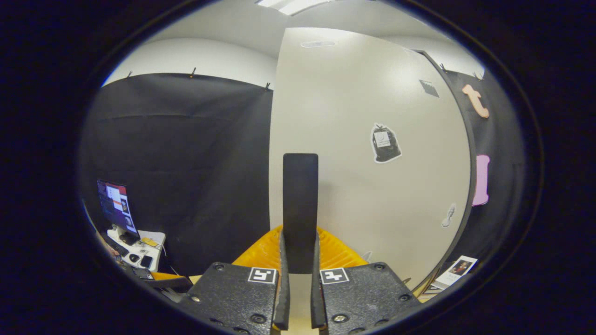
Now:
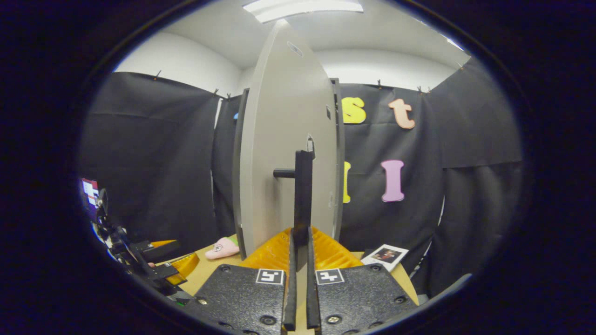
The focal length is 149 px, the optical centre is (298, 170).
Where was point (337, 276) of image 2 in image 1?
on the gripper
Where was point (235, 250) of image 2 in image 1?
hidden
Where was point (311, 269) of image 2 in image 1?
on the gripper
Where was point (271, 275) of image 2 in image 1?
on the gripper
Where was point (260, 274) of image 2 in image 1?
on the gripper
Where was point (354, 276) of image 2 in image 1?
on the gripper
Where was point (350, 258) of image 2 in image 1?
on the gripper
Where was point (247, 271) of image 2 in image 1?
on the gripper
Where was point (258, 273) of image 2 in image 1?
on the gripper
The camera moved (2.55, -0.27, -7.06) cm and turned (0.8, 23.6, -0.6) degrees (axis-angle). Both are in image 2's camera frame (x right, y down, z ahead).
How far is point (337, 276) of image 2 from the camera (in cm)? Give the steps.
In image 1: it moves with the camera, so can't triangulate
Depth by eye ≈ 5.7 cm
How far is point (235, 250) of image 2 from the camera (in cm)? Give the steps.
In image 1: hidden, so can't triangulate
Depth by eye ≈ 63.8 cm
